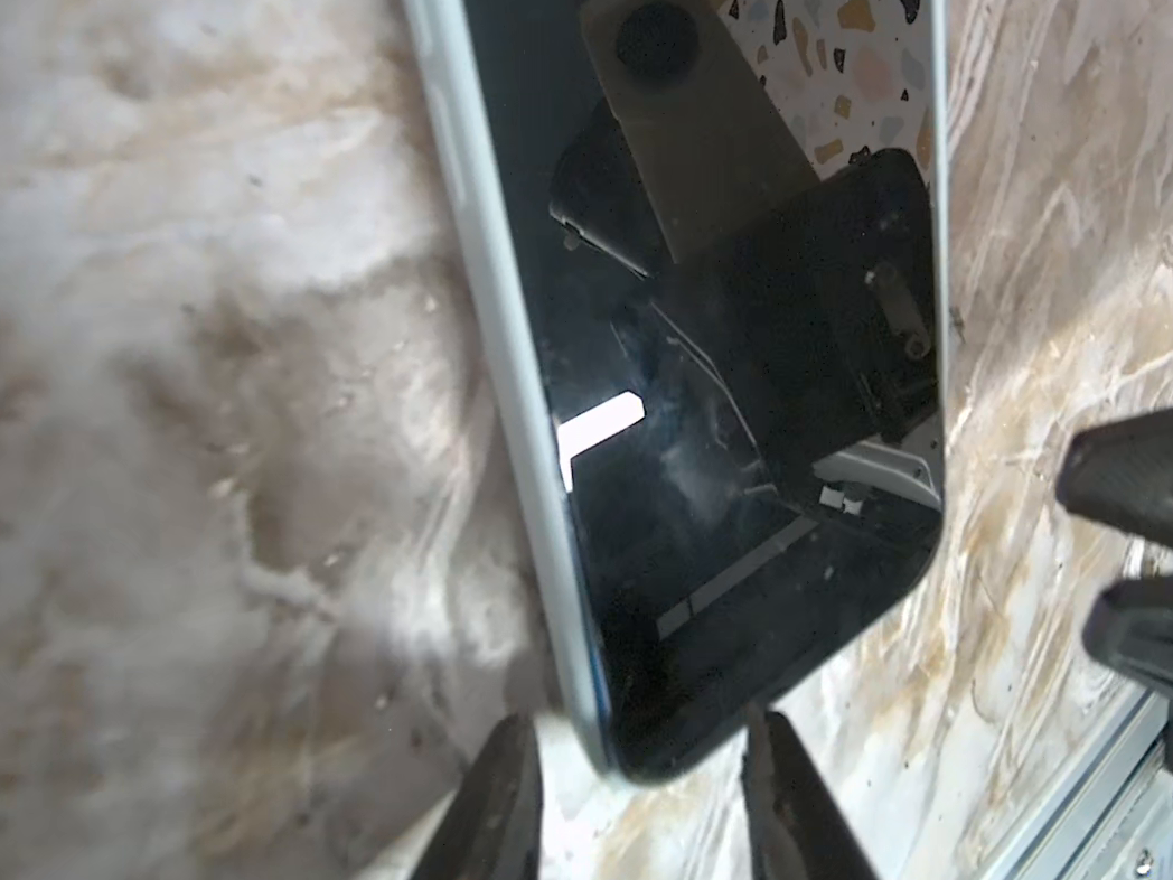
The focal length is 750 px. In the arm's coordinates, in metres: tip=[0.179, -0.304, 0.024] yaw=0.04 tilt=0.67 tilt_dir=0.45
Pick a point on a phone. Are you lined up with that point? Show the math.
Phone: at (724, 539)
Where the gripper would land if lowered vertically: (599, 726)
Offset right in the image ≈ 0.020 m
Offset up in the image ≈ 0.020 m
Image right, in the arm's axes = (cos(yaw), sin(yaw)) = (cos(0.04), sin(0.04)) = (0.999, 0.040)
Image up, in the arm's axes = (-sin(yaw), cos(yaw)) = (-0.040, 0.999)
Move = offset right × image right + offset up × image up = 0.020 × (0.999, 0.040) + 0.020 × (-0.040, 0.999) = (0.019, 0.021) m
Goal = tip + move = (0.179, -0.304) + (0.019, 0.021) = (0.198, -0.283) m
Distance to move = √(0.019² + 0.021²) = 0.028 m
Lined up (within 0.02 m)? 0.028 ≥ 0.02, so no
